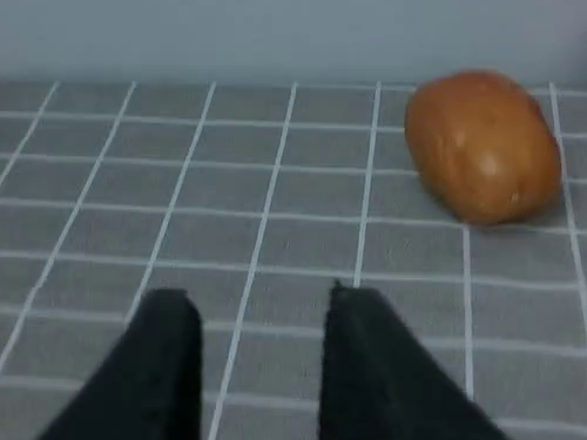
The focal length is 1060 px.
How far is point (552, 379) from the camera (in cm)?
41.0
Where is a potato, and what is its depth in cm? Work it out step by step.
Pixel: (483, 147)
Opposite edges: (454, 76), (512, 219)
Span in pixels = sqrt((512 - 454)^2 + (219 - 76)^2) = 154 px
Actual span: about 7.2 cm
Depth = focal length * actual span / span in pixels = 1060 * 7.2 / 154 = 49.6 cm
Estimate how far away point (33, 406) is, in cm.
41.6
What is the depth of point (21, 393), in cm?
42.3
